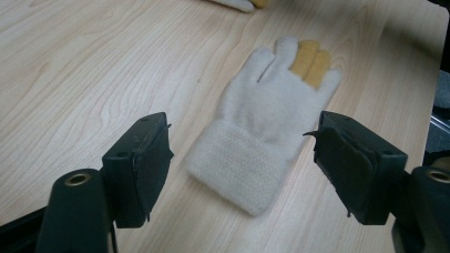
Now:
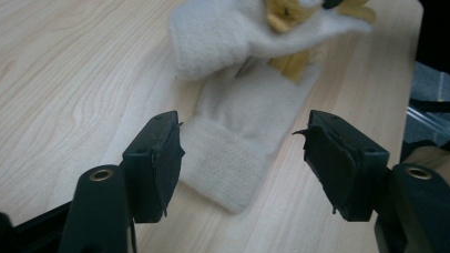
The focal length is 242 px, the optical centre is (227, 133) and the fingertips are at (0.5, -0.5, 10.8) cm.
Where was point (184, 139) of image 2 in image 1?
[206, 142]
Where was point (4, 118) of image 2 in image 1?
[39, 116]
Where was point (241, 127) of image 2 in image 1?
[262, 131]
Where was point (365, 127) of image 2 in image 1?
[386, 134]
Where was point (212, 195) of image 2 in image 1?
[232, 198]
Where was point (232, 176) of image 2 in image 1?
[252, 180]
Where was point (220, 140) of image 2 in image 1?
[242, 143]
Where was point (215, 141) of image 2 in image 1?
[237, 145]
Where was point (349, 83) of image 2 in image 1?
[371, 90]
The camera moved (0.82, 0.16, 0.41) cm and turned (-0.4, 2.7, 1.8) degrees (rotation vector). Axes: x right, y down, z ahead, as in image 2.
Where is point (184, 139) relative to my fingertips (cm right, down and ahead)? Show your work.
Same point in image 1: (206, 142)
Lens distortion: small
Corrected for the turn = (206, 142) rotated by (0.4, -2.7, -1.8) degrees = (195, 141)
Disparity in x = 195 - 184 = 11 px
Pixels from centre = 195 - 227 = -32 px
Depth = (focal length * move right - pixels from centre * move ahead) / disparity = (242 * 0.82 - (-32) * 0.41) / 11 = (198.44 - (-13.12)) / 11 = 211.56 / 11 = 19.2 cm
Right of the camera = (x - centre x) * depth / focal length = (184 - 227) * 19.2 / 242 = -3.4 cm
Down from the camera = (y - centre y) * depth / focal length = (139 - 133) * 19.2 / 242 = 0.5 cm
From the fingertips = (right, down, depth) - fingertips = (-3.4, 0.5, 19.2) - (0.5, -0.5, 10.8) = (-3.9, 1.0, 8.4) cm
Between the fingers? no
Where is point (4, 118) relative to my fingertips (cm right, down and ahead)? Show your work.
Same point in image 1: (39, 116)
Lens distortion: small, but the point shifts too little to triangulate reliably
Depth by eye ≈ 18.5 cm
Right of the camera ≈ -17.2 cm
Down from the camera ≈ -1.2 cm
From the fingertips = (right, down, depth) - fingertips = (-17.2, -1.2, 18.5) - (0.5, -0.5, 10.8) = (-17.7, -0.7, 7.7) cm
Between the fingers? no
